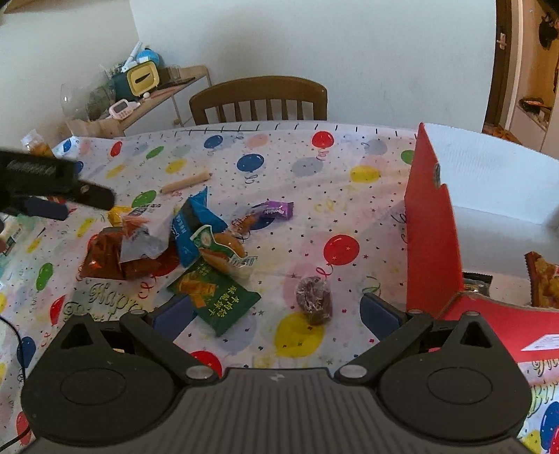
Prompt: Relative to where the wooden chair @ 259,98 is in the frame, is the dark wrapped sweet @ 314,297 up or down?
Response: Down

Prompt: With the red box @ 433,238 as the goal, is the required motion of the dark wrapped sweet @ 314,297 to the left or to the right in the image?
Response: Right

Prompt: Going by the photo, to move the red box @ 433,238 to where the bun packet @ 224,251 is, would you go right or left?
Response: Left

